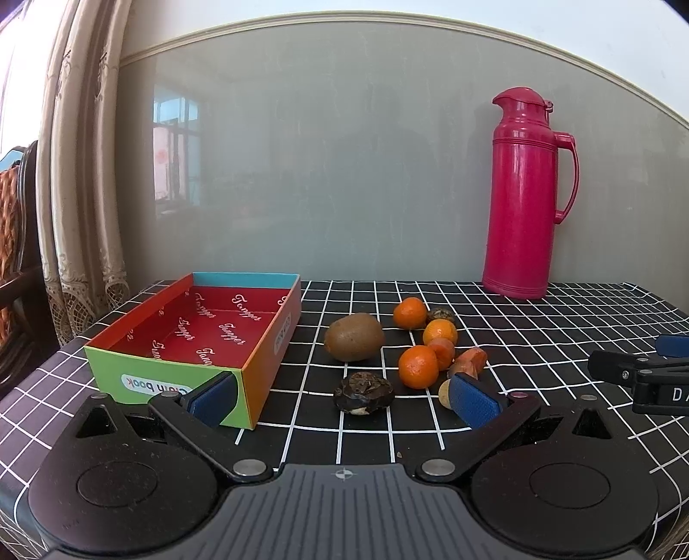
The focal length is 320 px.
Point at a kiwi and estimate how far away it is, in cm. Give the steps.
Position in the image: (355, 337)
Edge pixels: (324, 347), (382, 329)
Apparent span = sqrt((382 - 324)**2 + (347 - 329)**2) = 61 px
Actual span ~ 6.3 cm
Distance from the camera = focal length * actual span / apparent span = 320 * 6.3 / 61 = 33.0 cm
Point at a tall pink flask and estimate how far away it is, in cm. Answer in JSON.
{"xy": [525, 214], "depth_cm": 48.9}
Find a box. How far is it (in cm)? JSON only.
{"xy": [209, 323], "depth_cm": 41.8}
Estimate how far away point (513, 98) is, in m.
0.441
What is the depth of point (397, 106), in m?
0.536
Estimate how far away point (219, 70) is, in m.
0.510
